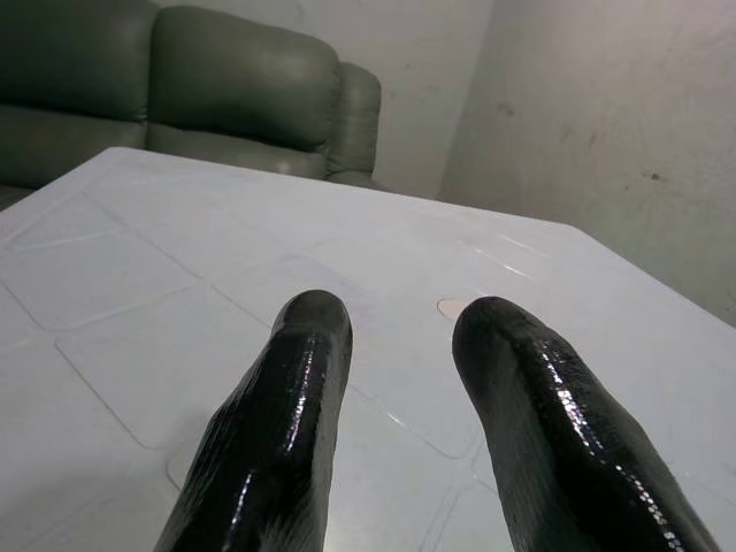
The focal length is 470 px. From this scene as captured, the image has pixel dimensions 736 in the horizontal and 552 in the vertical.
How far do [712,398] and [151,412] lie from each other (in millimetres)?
416

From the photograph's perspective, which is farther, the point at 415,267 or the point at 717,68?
the point at 717,68

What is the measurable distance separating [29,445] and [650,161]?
42.60 inches

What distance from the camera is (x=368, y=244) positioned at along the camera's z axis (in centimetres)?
52.1

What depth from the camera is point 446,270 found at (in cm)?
50.4

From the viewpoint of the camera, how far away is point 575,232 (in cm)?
82.9

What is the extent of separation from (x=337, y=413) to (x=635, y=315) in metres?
0.528

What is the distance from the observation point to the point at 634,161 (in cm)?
98.9

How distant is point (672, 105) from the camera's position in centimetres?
92.5

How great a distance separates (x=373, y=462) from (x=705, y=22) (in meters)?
1.068

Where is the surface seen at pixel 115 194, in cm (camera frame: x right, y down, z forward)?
(-26.9, -8.2, 47.1)

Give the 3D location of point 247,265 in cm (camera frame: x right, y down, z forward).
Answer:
(-11.0, -0.9, 39.3)

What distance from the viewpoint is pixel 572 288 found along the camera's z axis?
1.818 ft

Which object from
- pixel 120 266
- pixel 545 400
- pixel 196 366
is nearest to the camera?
pixel 545 400

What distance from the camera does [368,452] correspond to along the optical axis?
0.762 feet

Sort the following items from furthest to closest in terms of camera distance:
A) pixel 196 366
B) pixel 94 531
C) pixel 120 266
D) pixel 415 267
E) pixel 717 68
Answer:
pixel 717 68
pixel 415 267
pixel 120 266
pixel 196 366
pixel 94 531

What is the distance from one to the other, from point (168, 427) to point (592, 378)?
201 mm

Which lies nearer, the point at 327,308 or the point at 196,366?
the point at 327,308

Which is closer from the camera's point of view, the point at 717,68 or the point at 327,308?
the point at 327,308

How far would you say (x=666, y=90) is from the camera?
3.090ft

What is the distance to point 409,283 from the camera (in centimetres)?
44.4

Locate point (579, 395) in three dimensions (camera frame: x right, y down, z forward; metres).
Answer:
(0.028, 0.017, 0.065)

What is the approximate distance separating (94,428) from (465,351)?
18.6 cm
